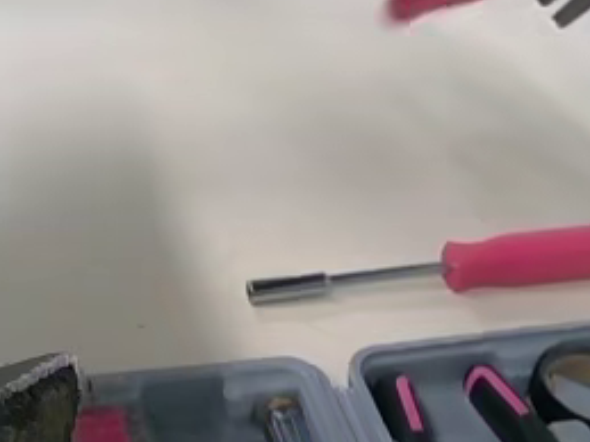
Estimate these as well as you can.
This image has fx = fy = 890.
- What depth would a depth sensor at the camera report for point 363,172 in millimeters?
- Maybe 446 millimeters.
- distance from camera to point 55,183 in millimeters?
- 414 millimeters or so.
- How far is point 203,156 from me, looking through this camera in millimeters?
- 445 millimeters or so.
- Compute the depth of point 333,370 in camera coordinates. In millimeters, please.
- Around 321 millimeters.
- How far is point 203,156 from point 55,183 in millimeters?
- They're about 73 millimeters apart.
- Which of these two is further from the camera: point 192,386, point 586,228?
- Point 586,228 sits farther back.
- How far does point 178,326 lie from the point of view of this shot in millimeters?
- 335 millimeters.
